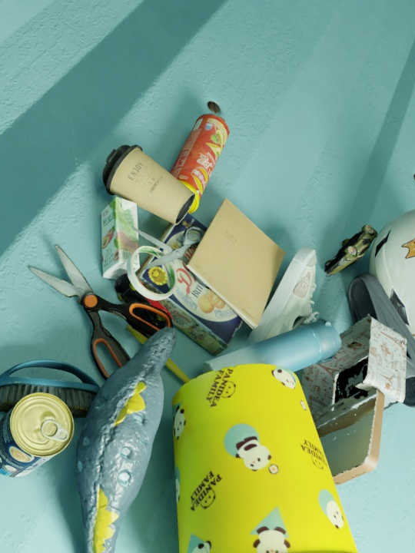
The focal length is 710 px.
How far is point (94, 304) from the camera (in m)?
1.011
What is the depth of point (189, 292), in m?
1.125
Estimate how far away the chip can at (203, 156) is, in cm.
126.1
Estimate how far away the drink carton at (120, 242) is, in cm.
109.9
